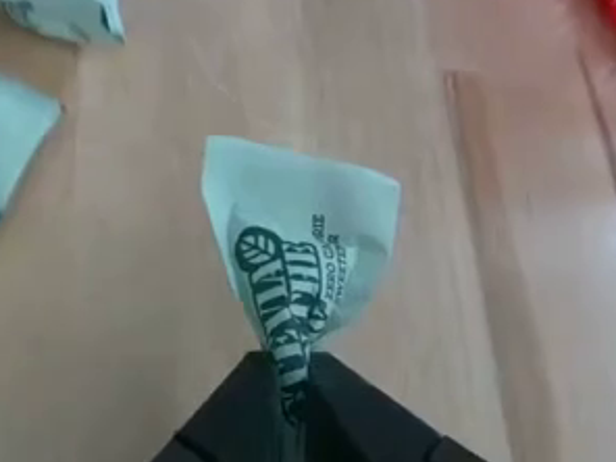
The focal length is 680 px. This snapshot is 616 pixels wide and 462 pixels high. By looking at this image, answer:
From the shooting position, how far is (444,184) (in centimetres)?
16.1

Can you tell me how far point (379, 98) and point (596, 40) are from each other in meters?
0.075

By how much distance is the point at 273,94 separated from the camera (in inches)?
6.15

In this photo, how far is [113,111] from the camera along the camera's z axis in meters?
0.141

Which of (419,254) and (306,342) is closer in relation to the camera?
(306,342)

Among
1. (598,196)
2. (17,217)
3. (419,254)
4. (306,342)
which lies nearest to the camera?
(306,342)

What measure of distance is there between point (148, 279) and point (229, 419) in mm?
54

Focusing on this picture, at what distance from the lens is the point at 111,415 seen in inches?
4.50

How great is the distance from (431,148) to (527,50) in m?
0.047

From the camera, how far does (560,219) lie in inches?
6.58

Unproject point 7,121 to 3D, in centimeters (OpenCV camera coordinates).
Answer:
(-5.8, -2.1, 12.7)

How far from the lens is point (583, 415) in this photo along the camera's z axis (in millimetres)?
145

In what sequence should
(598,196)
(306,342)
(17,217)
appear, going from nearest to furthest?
(306,342) < (17,217) < (598,196)

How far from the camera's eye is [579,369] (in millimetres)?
150

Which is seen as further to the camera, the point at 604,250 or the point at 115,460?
the point at 604,250

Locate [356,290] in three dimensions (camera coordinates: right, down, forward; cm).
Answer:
(0.8, 1.0, 11.5)

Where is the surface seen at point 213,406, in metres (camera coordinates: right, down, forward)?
(-0.012, 0.022, 0.083)

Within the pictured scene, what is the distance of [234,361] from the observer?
126 mm

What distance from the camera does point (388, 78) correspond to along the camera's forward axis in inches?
6.67

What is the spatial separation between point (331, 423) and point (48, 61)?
101 mm

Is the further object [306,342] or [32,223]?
[32,223]
